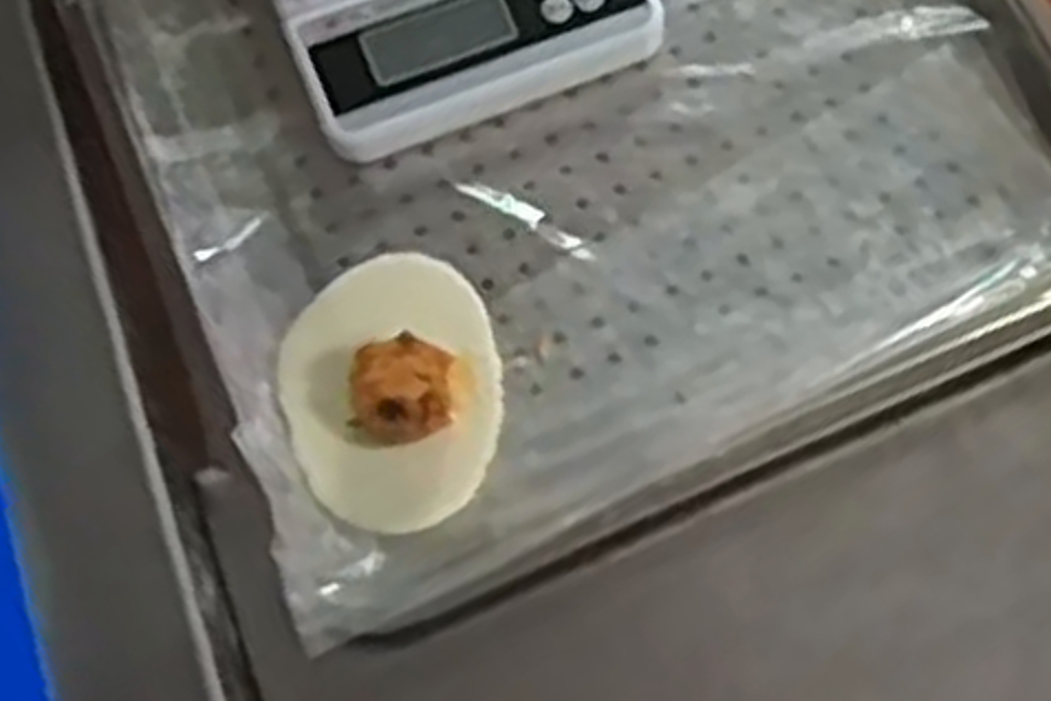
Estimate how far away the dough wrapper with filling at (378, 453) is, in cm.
60.6
